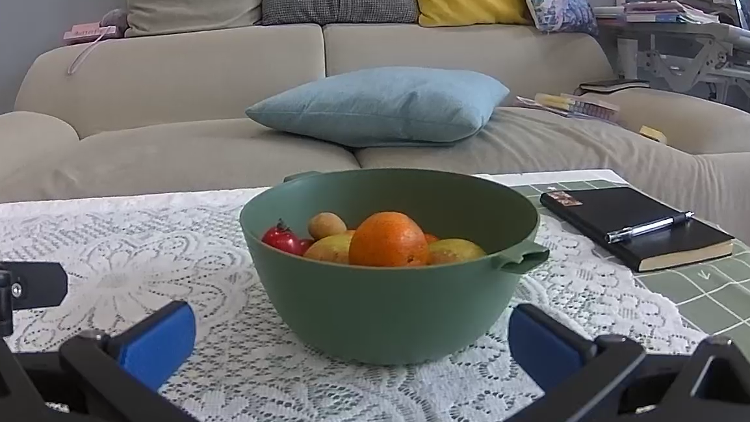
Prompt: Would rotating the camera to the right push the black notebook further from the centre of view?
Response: No.

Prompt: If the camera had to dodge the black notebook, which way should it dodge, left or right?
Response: Left.

